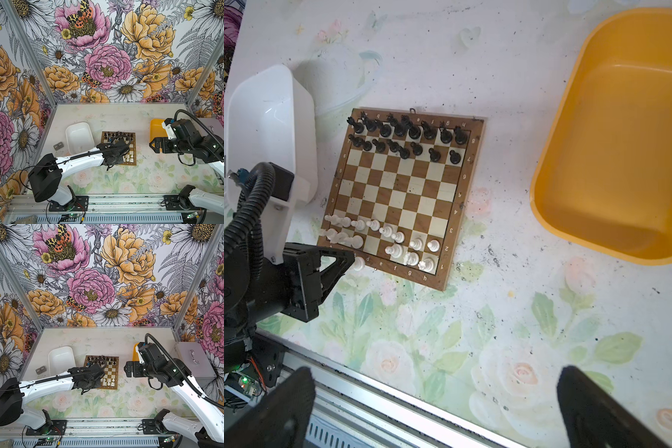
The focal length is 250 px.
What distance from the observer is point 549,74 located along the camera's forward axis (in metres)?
0.374

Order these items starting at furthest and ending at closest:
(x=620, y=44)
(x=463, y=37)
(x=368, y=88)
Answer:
(x=368, y=88), (x=463, y=37), (x=620, y=44)

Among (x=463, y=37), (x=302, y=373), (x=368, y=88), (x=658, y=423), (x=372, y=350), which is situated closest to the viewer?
(x=302, y=373)

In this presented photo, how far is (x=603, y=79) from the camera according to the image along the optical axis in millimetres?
348

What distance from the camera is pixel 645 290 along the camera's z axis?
301 mm

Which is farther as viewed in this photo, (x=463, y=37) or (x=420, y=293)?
(x=463, y=37)

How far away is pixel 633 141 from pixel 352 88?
45.6cm

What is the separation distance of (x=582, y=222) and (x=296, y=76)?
600 mm

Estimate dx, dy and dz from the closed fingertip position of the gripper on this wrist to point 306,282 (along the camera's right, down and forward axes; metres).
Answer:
(-0.135, 0.000, 0.148)

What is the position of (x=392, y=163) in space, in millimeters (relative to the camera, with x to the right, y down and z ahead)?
(-90, -89, 406)

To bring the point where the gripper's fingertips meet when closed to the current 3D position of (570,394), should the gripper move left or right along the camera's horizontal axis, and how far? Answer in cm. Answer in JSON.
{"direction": "right", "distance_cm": 4.7}

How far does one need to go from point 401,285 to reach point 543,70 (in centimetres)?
36.2

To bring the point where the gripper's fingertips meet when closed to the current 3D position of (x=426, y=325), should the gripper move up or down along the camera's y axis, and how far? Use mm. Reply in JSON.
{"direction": "down", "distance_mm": 87}

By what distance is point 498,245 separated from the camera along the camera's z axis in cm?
35.5

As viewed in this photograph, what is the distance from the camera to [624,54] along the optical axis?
332 millimetres

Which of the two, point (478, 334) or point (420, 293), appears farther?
point (420, 293)

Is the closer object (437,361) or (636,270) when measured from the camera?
(636,270)

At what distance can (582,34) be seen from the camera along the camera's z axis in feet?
1.214

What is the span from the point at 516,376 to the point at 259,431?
12.87 inches

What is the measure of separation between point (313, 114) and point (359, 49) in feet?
0.471

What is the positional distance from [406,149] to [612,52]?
290mm

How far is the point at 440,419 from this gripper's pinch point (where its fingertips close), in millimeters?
326

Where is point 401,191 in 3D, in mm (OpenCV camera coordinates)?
(-74, -46, 394)

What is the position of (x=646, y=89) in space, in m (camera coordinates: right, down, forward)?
(0.245, -0.155, 0.332)

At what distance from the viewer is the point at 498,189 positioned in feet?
1.206

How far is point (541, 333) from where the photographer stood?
0.323 meters

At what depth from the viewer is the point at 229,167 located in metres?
0.448
